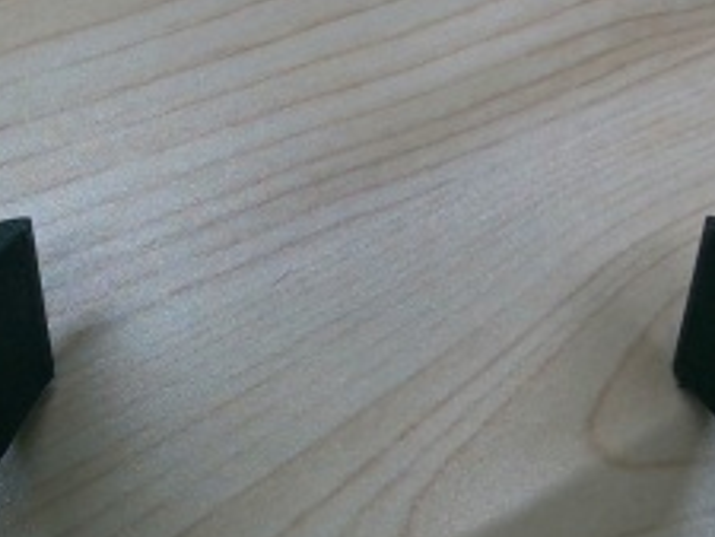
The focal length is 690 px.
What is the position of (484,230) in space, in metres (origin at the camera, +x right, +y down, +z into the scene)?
(0.025, -0.008, 0.138)

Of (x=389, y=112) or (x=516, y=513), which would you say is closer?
(x=516, y=513)

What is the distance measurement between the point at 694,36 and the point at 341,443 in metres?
0.12

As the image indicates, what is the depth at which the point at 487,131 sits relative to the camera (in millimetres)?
148

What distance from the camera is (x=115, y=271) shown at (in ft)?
0.43

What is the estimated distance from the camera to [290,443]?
11.9 cm

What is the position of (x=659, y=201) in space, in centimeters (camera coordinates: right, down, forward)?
(6.1, -1.4, 14.3)

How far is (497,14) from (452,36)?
13 millimetres

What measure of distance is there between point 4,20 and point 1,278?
10.1cm

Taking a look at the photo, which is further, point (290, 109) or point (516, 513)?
point (290, 109)

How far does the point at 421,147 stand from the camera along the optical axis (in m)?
0.14

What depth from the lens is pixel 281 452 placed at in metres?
0.12

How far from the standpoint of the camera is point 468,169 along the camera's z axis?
0.14m

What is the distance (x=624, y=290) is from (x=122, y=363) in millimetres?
95

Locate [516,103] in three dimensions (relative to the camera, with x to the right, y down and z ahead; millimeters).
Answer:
(34, -36, 151)

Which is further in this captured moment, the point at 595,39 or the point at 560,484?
the point at 595,39

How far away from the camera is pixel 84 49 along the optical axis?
0.501ft

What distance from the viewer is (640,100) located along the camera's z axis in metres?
0.15

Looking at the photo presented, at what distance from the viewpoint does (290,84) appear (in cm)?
15.0

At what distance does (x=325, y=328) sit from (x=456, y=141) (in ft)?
0.16

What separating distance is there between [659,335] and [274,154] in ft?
0.27
